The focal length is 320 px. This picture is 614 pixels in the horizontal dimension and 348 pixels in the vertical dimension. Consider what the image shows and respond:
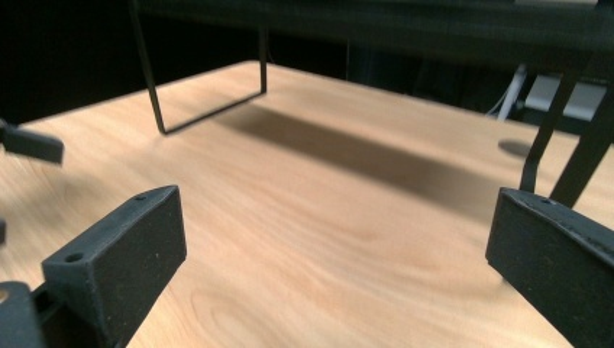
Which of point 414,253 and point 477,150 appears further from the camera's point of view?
point 477,150

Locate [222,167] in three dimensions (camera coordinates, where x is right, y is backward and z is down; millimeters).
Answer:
(-68, -256, -5)

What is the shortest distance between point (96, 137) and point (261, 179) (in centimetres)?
16.3

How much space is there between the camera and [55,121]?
303mm

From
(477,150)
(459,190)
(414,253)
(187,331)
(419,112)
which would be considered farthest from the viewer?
(419,112)

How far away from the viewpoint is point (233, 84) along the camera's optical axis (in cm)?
43.2

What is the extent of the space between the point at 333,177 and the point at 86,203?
17.4 cm

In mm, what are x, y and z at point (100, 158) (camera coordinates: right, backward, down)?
(-167, -253, -12)

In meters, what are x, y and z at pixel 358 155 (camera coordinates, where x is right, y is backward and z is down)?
(0.046, -0.281, -0.016)

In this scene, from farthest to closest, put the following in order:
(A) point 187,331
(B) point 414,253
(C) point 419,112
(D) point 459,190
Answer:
(C) point 419,112, (D) point 459,190, (B) point 414,253, (A) point 187,331

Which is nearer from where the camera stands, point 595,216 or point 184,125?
point 595,216

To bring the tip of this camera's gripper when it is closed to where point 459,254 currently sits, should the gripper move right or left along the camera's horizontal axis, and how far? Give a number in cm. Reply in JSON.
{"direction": "right", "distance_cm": 8.3}

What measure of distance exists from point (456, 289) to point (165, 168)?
21.9 cm

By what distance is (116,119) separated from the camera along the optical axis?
1.037 ft

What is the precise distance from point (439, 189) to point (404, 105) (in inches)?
7.13

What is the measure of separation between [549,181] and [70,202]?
361mm

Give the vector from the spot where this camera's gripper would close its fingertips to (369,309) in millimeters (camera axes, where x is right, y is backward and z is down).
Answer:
(23, -45, 61)

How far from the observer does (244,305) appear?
15.5 cm

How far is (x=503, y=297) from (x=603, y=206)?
14.1cm

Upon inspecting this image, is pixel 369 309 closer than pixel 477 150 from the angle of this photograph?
Yes

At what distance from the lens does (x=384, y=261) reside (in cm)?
18.3

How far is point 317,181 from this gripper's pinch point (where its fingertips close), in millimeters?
133

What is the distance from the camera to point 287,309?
15.4 cm

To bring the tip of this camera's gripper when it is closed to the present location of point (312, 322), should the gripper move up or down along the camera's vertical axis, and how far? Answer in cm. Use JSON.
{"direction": "down", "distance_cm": 6.4}

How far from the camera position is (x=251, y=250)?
18.4 cm

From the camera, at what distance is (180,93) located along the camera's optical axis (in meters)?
0.39

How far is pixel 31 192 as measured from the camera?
21.1 centimetres
